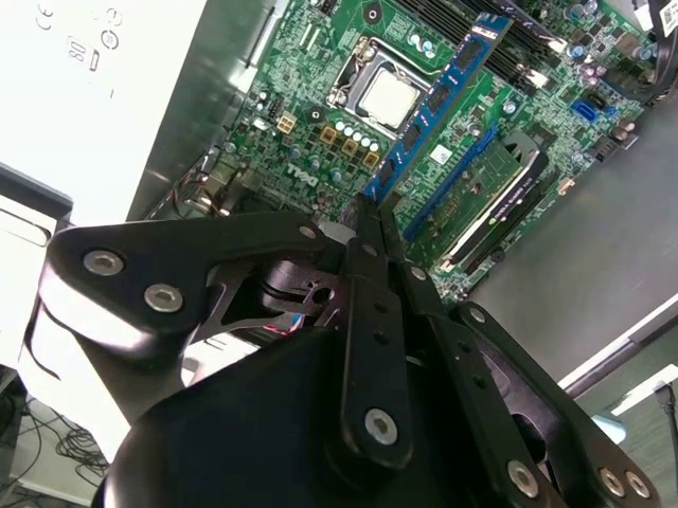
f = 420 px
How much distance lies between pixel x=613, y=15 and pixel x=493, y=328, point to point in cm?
25.5 cm
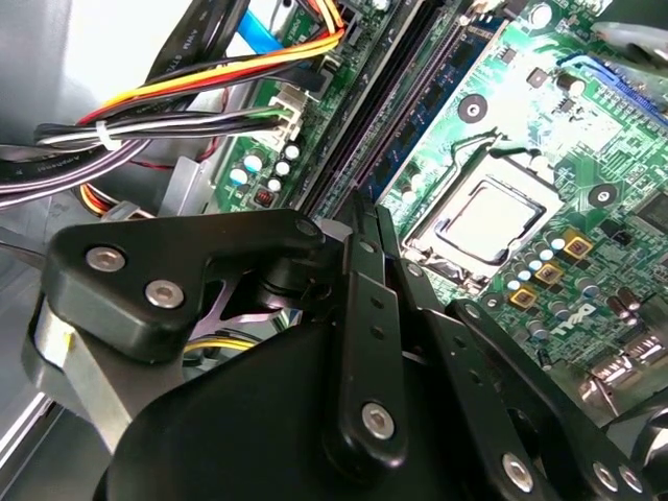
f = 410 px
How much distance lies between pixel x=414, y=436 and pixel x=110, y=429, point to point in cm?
5.1 cm
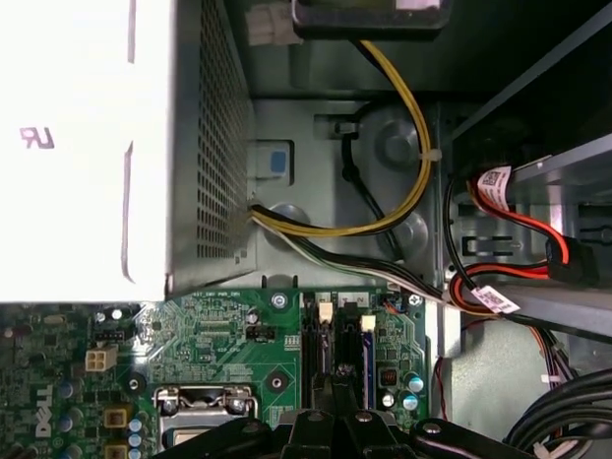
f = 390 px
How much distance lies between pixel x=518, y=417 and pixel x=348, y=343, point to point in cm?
12.0 cm
